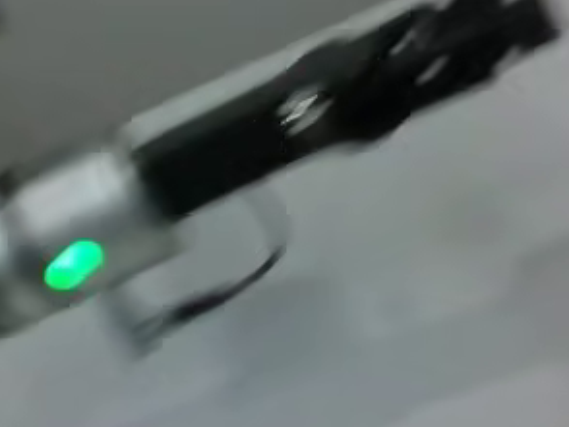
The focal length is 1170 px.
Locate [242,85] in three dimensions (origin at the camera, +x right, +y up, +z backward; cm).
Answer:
(-2.7, 8.3, -75.6)

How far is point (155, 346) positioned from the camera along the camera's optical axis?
21.35 inches

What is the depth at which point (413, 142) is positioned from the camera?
0.634 meters

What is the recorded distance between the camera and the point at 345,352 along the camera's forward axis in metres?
0.513

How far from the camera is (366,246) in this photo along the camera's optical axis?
1.874ft

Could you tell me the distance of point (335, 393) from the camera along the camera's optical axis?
1.622ft

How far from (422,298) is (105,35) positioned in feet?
1.696

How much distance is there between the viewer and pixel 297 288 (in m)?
0.560

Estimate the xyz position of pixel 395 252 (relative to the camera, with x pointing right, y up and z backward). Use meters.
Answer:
(0.052, -0.018, -0.560)

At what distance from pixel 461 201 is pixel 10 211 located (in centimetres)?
26.2

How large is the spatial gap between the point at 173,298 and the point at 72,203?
20.9 centimetres

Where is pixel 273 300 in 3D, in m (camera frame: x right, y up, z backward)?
(-0.005, -0.041, -0.559)

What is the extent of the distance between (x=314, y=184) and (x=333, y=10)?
0.400 m

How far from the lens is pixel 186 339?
21.90 inches

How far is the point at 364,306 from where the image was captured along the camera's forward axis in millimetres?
535

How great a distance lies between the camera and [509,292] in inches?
20.12

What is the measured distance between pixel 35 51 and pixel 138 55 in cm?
8.6

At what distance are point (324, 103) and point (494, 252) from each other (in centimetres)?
17.1
